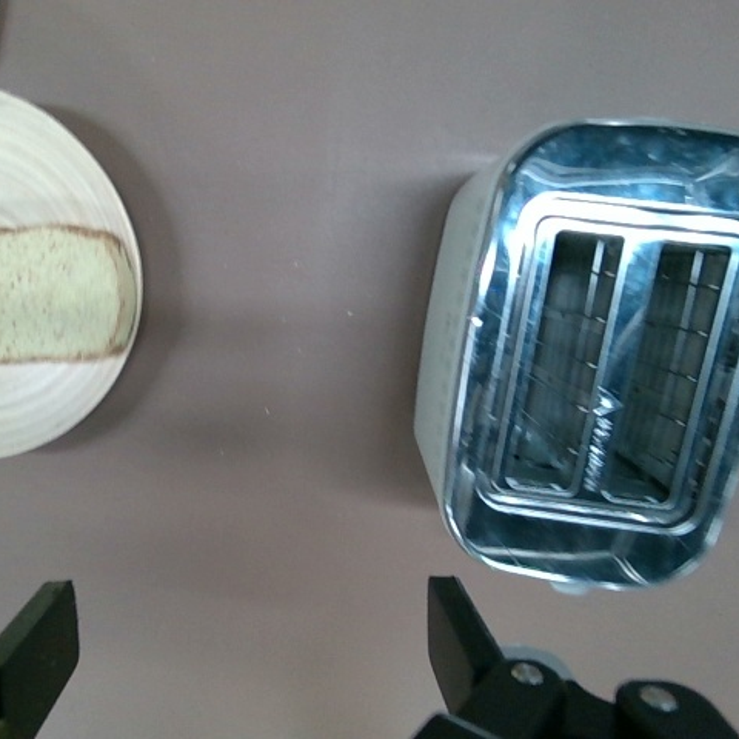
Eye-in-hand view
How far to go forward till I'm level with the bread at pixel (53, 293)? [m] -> 0.328 m
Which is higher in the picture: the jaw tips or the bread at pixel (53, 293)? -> the bread at pixel (53, 293)
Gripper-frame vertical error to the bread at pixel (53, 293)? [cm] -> up by 8.6 cm
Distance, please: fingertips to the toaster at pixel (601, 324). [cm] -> 24.4 cm
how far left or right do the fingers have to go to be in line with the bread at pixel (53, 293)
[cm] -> left by 17.8 cm
